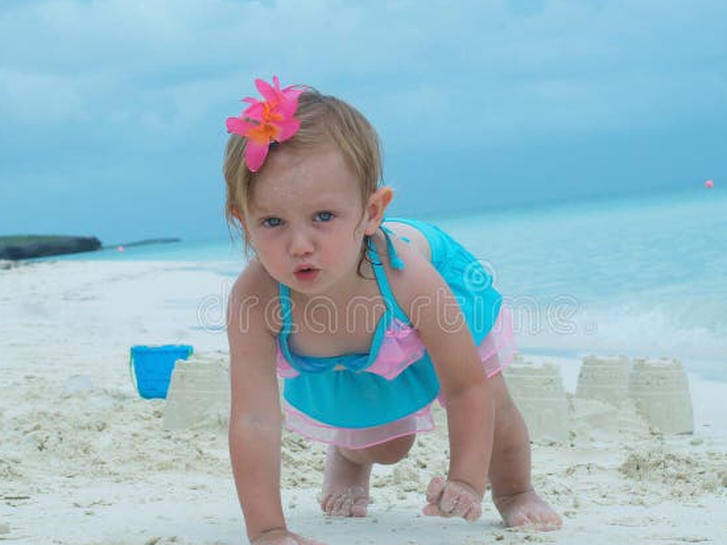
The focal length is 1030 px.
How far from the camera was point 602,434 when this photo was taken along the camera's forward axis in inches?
168

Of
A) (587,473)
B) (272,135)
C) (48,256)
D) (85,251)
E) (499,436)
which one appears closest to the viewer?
(272,135)

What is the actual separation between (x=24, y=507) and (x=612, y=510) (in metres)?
1.67

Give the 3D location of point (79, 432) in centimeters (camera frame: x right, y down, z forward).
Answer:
(-109, 61, 400)

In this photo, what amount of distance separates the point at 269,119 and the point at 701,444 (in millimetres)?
2576

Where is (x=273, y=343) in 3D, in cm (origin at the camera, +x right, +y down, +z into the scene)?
(-23, 18, 268)

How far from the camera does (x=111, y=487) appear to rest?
3.29m

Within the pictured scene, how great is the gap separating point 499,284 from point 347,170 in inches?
475

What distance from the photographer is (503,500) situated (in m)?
2.87

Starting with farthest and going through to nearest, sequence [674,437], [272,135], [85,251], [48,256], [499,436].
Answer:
1. [85,251]
2. [48,256]
3. [674,437]
4. [499,436]
5. [272,135]

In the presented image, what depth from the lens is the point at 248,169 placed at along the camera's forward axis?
2422mm

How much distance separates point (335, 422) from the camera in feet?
9.66

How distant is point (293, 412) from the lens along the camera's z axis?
3133 millimetres

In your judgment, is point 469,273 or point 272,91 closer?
point 272,91

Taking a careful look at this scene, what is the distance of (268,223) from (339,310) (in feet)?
1.24

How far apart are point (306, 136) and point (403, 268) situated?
1.55ft

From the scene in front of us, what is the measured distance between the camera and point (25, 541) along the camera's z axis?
8.24ft

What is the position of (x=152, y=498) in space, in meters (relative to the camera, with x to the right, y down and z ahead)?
(-0.64, 0.68, 3.14)

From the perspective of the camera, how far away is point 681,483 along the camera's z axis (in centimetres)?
323

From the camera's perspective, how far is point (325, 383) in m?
2.89

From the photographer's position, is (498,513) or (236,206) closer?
(236,206)

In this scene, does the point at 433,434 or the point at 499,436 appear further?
the point at 433,434

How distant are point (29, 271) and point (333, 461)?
22.3m
